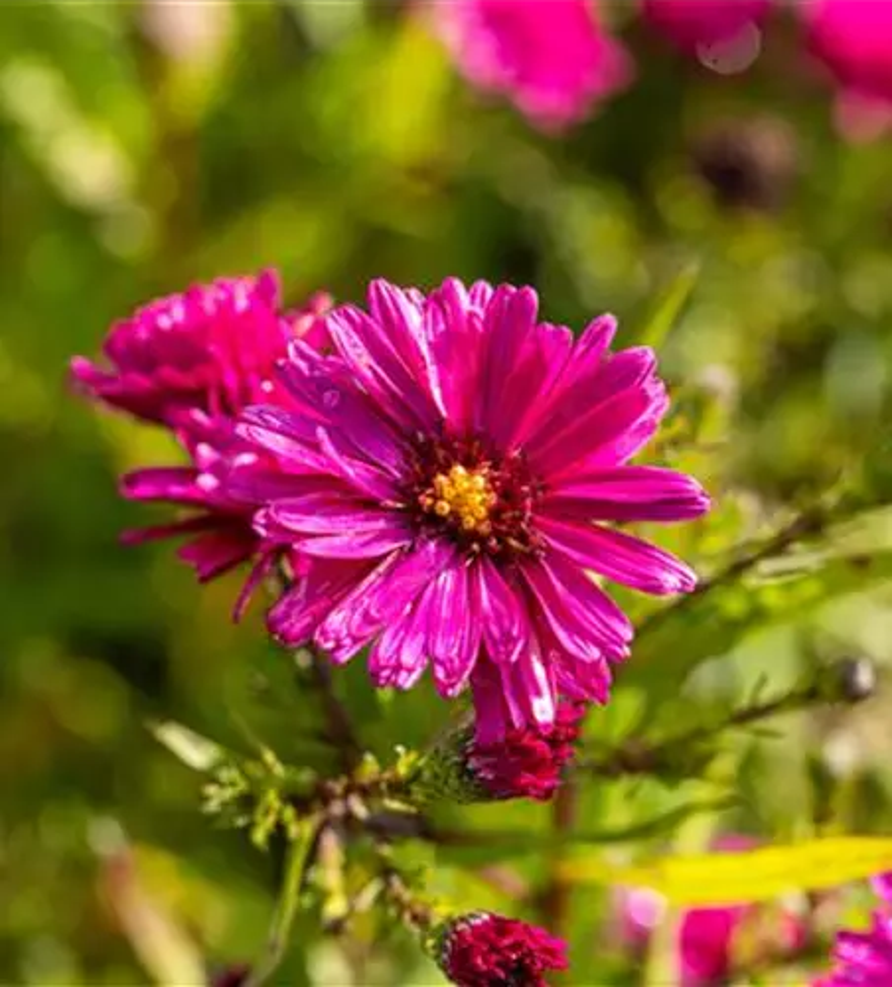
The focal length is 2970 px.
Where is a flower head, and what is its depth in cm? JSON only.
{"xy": [464, 498], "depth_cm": 24.9}
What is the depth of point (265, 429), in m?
0.24
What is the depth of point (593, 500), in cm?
24.4
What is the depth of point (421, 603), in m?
0.24
